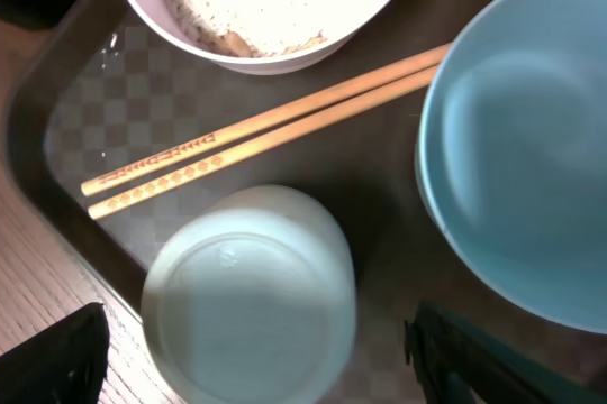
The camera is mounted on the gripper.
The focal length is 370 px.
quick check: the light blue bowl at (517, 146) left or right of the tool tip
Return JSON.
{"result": "right"}
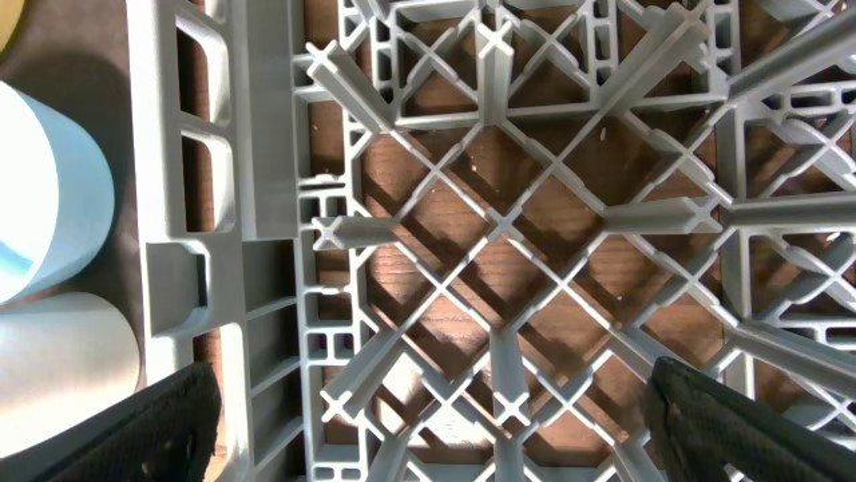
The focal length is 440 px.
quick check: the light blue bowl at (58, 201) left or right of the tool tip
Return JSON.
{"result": "left"}
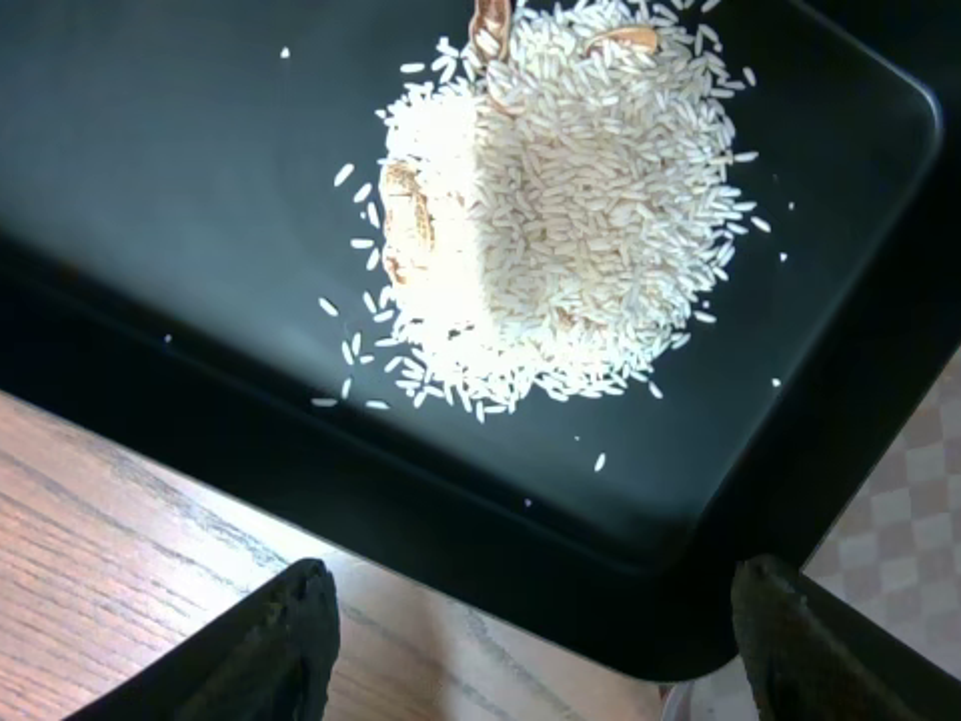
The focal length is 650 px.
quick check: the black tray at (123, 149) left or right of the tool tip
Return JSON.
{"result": "left"}
